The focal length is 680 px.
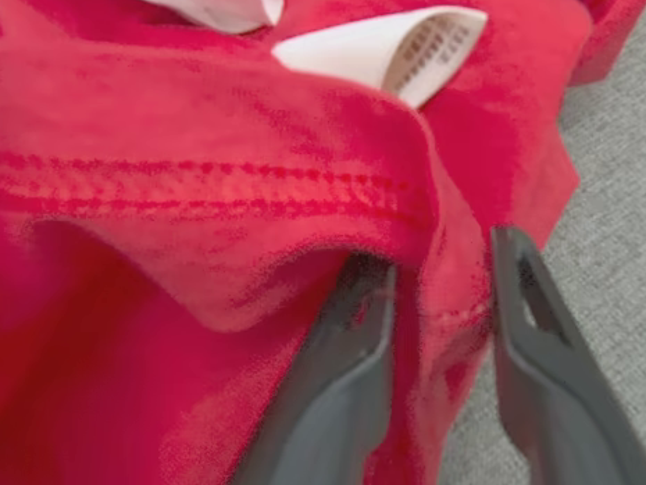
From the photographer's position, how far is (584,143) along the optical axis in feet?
0.538

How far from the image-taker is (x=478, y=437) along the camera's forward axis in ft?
0.447

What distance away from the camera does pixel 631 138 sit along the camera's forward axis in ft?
0.539

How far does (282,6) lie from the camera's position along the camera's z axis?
0.140 metres

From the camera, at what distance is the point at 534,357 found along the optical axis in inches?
2.96
